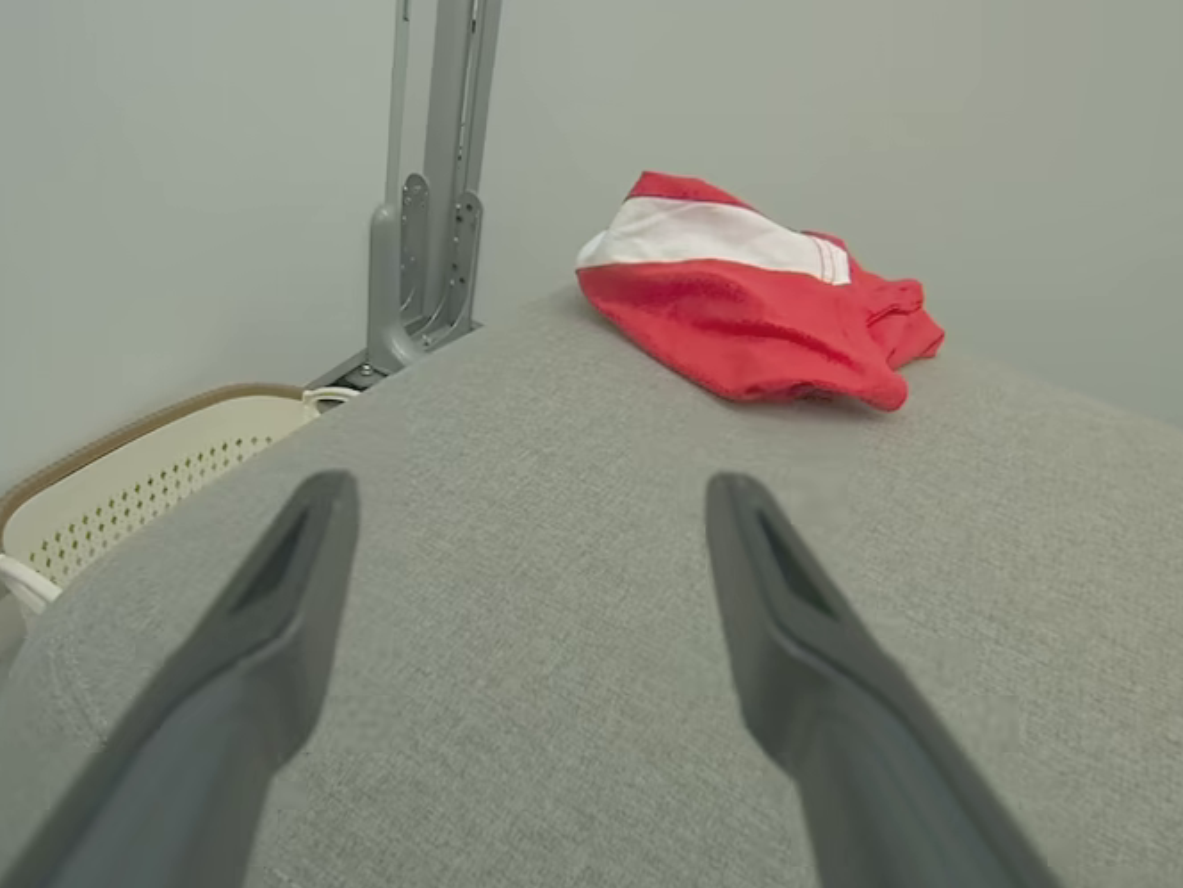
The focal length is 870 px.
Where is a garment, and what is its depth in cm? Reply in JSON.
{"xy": [740, 296], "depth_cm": 44.5}
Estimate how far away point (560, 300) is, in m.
0.535
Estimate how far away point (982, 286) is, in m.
0.775
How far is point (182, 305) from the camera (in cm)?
69.9
